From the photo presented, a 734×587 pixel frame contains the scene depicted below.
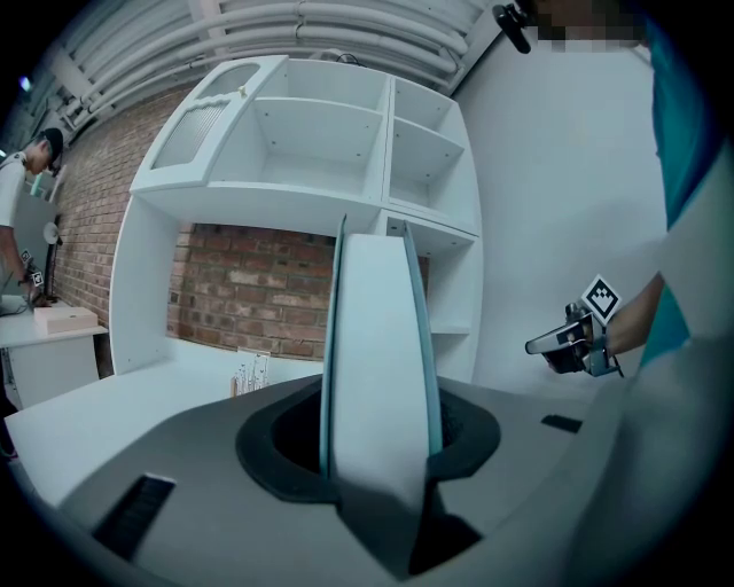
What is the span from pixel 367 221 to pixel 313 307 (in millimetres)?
363

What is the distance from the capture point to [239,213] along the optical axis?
0.41 m

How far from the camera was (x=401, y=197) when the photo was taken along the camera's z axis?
0.63 meters

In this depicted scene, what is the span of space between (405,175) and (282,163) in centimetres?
48.6

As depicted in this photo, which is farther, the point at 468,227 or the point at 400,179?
the point at 400,179

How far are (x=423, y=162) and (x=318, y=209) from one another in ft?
1.49

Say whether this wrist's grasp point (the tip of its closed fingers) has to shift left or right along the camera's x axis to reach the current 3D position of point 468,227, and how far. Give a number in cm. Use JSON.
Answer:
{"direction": "right", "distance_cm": 26.6}

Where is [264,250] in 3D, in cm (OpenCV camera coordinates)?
(-37.3, -15.2, 57.7)

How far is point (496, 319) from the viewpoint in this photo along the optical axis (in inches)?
25.26

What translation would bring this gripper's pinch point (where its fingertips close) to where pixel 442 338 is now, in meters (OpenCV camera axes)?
(0.230, 0.094, 0.396)

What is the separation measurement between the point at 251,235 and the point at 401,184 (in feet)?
2.03

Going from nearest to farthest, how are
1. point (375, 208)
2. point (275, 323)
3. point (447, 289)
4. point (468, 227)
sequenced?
point (375, 208) < point (468, 227) < point (447, 289) < point (275, 323)

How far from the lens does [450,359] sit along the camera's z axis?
0.46 meters

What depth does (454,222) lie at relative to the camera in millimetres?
396

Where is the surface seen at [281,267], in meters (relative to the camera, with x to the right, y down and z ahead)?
(-0.307, -0.088, 0.593)

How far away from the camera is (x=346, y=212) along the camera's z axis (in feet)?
1.28

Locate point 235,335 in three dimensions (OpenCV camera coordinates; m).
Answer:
(-0.486, 0.164, 0.550)

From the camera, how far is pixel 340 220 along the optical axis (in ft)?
1.45

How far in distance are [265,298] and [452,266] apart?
646 millimetres

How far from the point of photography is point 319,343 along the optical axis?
2.043ft

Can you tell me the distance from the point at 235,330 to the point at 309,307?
11.71 inches

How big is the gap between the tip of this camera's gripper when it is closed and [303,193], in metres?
0.35

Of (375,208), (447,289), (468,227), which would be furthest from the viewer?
(447,289)

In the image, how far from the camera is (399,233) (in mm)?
441

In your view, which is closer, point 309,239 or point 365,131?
point 365,131

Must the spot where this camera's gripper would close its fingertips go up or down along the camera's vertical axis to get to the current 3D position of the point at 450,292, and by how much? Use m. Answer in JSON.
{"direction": "up", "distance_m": 0.050}

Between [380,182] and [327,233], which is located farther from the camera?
[327,233]
